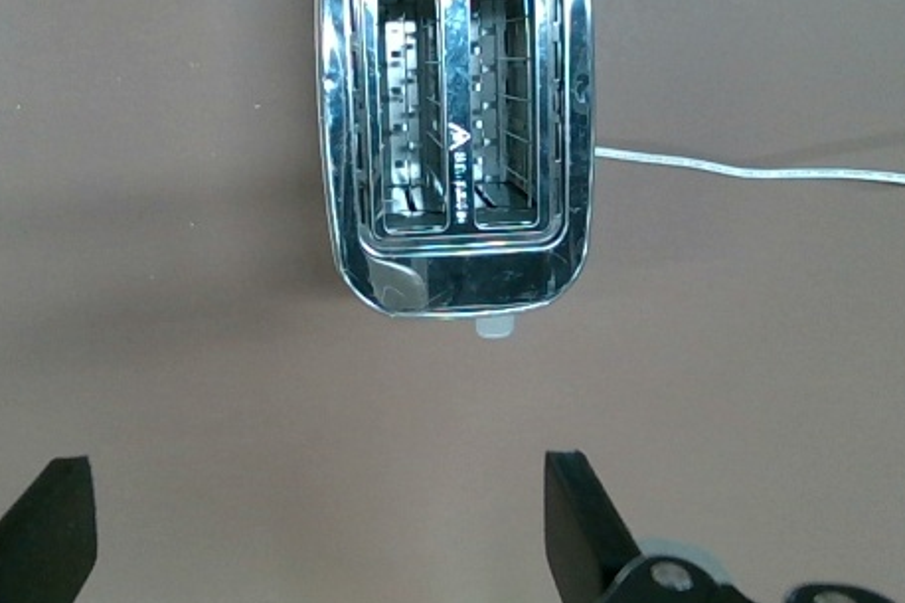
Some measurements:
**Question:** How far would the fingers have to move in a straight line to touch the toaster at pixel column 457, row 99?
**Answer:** 29.5cm.

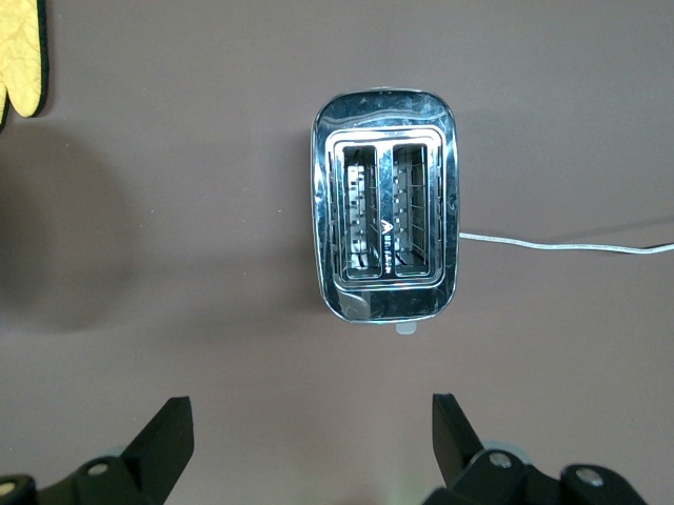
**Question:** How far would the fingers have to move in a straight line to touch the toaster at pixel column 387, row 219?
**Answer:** 29.3cm.

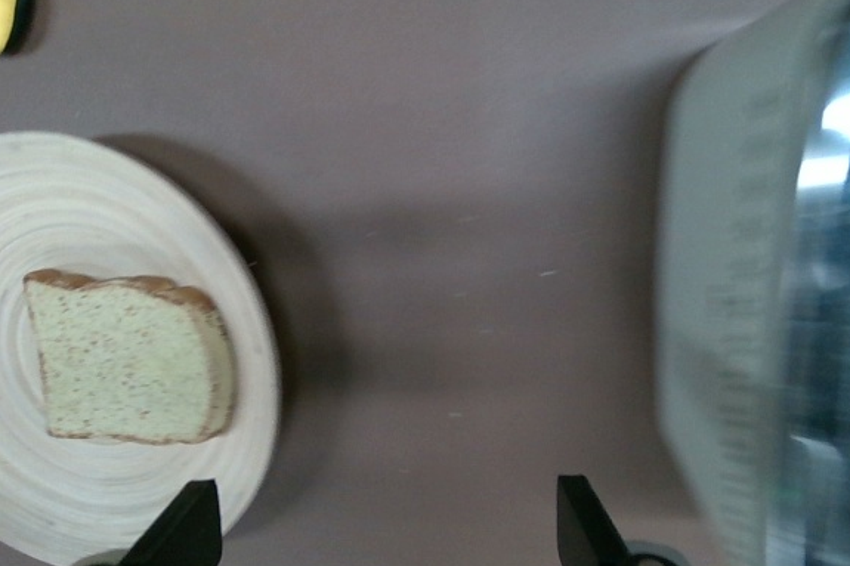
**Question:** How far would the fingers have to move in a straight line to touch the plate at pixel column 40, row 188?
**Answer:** 32.5cm.

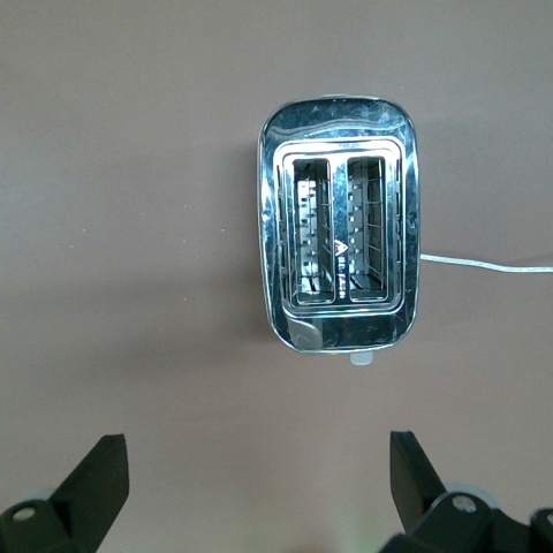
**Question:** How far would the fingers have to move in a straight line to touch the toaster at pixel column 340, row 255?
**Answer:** 29.2cm.

